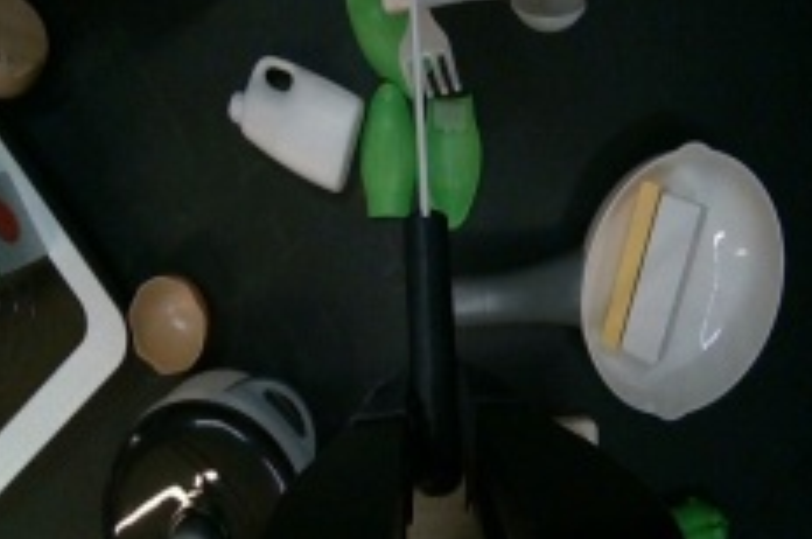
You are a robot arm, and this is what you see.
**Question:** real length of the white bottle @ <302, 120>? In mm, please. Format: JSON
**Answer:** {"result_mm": 65}

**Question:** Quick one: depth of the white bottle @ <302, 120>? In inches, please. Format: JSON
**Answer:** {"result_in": 11.4}

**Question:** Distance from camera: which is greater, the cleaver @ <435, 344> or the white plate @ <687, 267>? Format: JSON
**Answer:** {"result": "white plate"}

